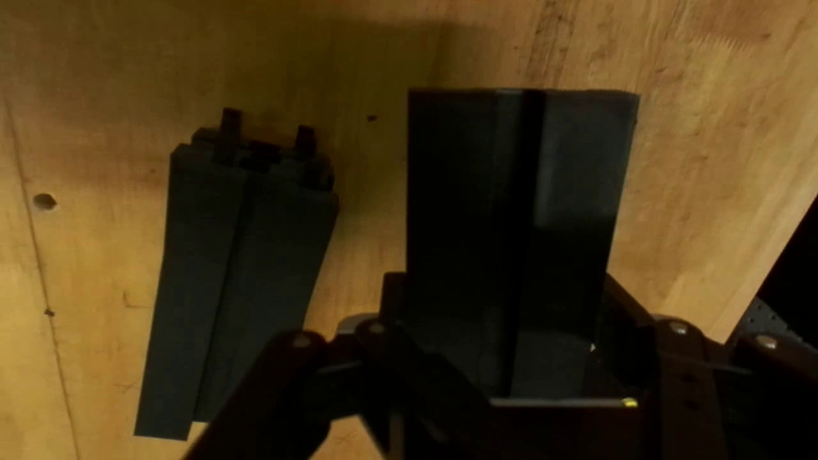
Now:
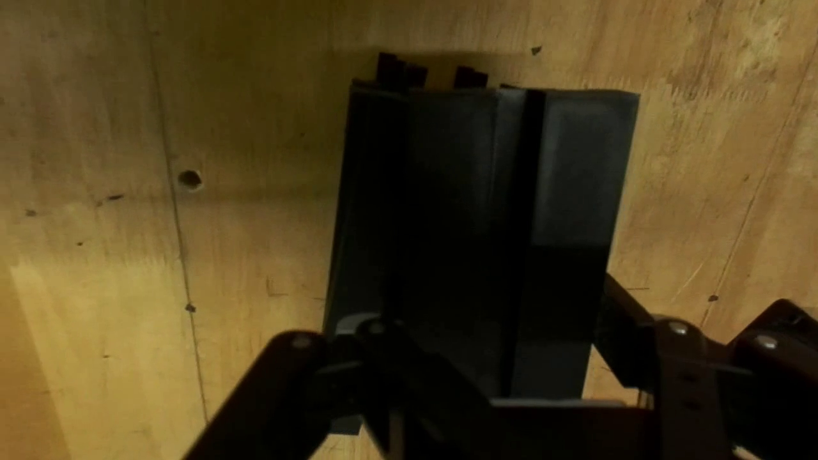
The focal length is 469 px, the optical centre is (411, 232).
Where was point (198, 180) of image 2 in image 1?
[54, 202]
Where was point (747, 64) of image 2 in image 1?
hidden
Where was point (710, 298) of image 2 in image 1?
hidden
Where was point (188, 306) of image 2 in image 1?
[47, 311]
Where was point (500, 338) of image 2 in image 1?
moved
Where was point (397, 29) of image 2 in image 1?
[241, 89]
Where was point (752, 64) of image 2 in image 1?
hidden
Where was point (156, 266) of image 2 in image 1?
[14, 274]
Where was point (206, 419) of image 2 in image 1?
[69, 411]
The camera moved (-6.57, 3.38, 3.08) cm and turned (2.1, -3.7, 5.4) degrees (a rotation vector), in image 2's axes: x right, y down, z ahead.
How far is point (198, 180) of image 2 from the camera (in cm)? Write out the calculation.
Match in image 1: (54, 202)
Lens distortion: small
Without the rotation = (54, 202) rotated by (-2.1, 3.7, -5.4) degrees = (99, 251)
Parallax in x = 99 - 198 = -99 px
Pixels from centre = 99 - 411 = -312 px
Depth = (focal length * move right - pixels from centre * move ahead) / parallax = (469 * (-6.57) - (-312) * 3.08) / (-99) = (-3081.33 - (-960.96)) / (-99) = -2120.37 / (-99) = 21.4 cm
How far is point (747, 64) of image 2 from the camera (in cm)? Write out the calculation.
Match in image 1: hidden, so can't triangulate
Depth: about 22.7 cm
